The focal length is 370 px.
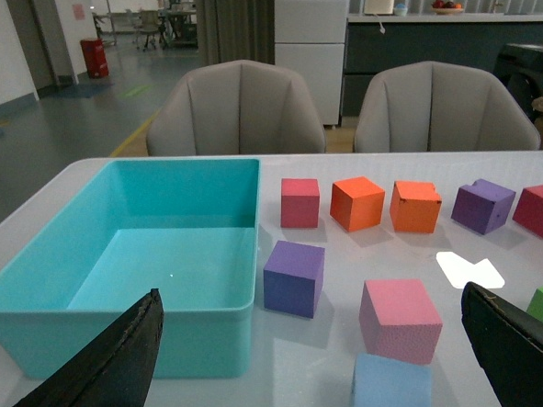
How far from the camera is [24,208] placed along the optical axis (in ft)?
2.131

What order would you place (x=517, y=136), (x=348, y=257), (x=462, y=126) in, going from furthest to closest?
(x=462, y=126)
(x=517, y=136)
(x=348, y=257)

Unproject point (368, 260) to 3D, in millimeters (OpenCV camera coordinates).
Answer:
(137, 80, 516)

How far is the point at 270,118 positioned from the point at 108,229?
23.76 inches

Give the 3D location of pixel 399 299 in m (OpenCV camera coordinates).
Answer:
(0.125, 0.094, 0.357)

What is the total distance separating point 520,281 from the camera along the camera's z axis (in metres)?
0.476

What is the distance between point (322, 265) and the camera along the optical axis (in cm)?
42.6

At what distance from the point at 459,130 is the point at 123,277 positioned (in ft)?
3.138

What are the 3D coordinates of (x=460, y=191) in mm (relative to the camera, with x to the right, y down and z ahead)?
(296, -19, 574)

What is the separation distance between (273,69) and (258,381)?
881mm

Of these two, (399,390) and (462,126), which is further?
(462,126)

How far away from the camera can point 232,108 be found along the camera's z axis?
1.053 metres

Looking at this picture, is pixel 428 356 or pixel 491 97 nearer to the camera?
pixel 428 356

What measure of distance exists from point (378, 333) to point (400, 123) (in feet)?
2.703

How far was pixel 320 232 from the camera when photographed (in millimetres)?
576

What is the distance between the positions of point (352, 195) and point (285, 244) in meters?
0.165

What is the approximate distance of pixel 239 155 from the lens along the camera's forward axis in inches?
38.36

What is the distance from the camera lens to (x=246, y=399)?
33.7 cm

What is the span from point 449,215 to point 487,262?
0.401 feet

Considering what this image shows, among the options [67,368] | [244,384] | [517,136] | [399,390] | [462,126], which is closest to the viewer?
[67,368]

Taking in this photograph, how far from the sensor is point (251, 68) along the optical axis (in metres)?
1.044

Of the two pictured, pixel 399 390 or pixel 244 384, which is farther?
pixel 244 384

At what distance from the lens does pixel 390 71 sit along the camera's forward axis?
104.4cm
